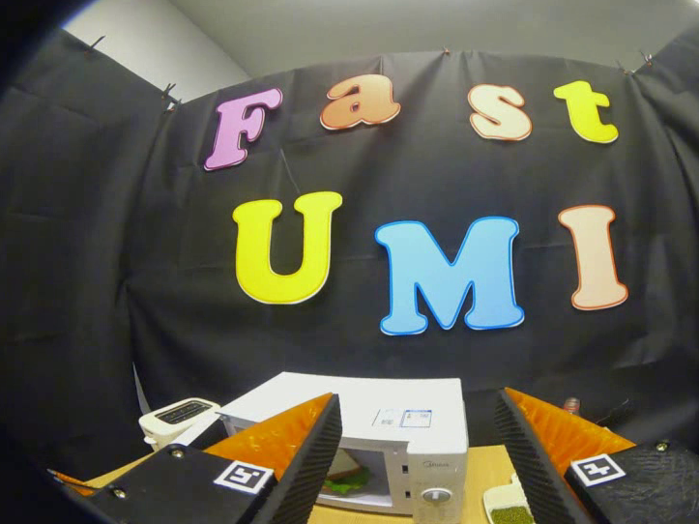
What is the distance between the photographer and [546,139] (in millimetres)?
637

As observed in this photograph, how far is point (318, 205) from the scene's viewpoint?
758 millimetres

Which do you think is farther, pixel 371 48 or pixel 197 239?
pixel 371 48

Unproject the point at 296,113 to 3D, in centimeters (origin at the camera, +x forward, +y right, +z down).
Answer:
(82.3, -18.1, -50.0)

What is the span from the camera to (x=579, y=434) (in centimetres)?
7.4

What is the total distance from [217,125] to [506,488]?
4.442ft

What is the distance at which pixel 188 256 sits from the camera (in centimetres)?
83.5

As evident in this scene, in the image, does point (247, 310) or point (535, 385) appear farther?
point (247, 310)

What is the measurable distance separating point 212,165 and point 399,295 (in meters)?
0.721

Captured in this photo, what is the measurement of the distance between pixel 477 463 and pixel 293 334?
0.549 m

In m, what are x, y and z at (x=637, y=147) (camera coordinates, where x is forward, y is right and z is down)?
(0.536, 0.807, -0.400)

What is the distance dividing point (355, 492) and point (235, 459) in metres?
0.511

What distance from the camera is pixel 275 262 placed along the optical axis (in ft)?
2.520

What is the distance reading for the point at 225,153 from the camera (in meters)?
0.856

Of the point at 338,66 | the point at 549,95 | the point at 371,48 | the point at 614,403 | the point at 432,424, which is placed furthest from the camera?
the point at 371,48

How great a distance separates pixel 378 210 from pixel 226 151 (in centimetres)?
54.4

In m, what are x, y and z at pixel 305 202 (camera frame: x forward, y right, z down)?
(0.767, -0.114, -0.169)

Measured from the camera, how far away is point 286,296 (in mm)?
747

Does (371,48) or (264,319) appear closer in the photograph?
(264,319)

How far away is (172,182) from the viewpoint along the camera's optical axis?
0.873 metres

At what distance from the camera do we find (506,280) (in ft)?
2.055

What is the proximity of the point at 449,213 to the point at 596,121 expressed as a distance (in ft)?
1.922

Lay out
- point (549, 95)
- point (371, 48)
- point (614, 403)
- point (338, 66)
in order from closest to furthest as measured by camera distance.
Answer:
point (614, 403)
point (549, 95)
point (338, 66)
point (371, 48)
